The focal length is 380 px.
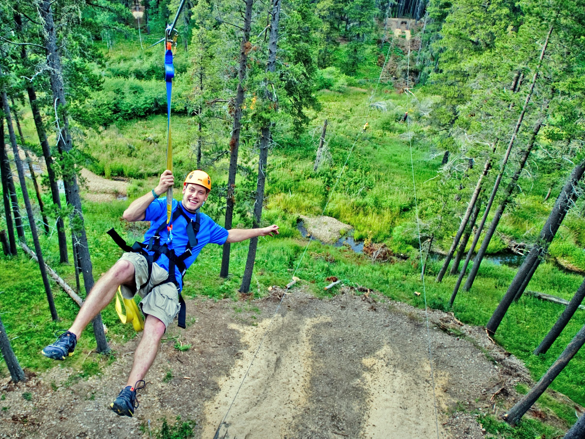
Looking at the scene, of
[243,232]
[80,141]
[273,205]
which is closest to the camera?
[243,232]

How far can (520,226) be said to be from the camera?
885 inches

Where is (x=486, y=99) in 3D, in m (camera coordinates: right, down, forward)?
(7.02, -4.34, 14.02)

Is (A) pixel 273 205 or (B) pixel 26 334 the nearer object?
(B) pixel 26 334

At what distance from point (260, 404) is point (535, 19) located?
12.8 metres

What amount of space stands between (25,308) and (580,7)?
675 inches

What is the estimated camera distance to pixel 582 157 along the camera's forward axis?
969 centimetres

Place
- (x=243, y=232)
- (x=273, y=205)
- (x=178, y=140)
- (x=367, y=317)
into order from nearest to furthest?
(x=243, y=232)
(x=367, y=317)
(x=273, y=205)
(x=178, y=140)

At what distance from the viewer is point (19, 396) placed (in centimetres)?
790

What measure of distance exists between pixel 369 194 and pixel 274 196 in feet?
19.0

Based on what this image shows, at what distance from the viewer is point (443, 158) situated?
92.1 ft

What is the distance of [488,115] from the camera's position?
14.7 m

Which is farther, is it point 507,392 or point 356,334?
point 356,334

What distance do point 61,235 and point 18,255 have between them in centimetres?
169

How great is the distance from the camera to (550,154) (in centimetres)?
1130

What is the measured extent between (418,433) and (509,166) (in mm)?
8616

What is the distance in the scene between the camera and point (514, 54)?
40.3ft

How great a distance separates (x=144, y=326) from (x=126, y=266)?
99cm

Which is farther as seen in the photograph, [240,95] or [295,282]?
[295,282]

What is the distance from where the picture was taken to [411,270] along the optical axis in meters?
17.2

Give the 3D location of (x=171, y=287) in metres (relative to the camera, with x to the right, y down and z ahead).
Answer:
(-1.55, 0.87, 4.85)

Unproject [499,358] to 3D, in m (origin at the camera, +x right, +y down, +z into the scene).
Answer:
(5.98, 4.02, 11.21)

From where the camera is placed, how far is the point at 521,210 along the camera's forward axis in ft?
47.9
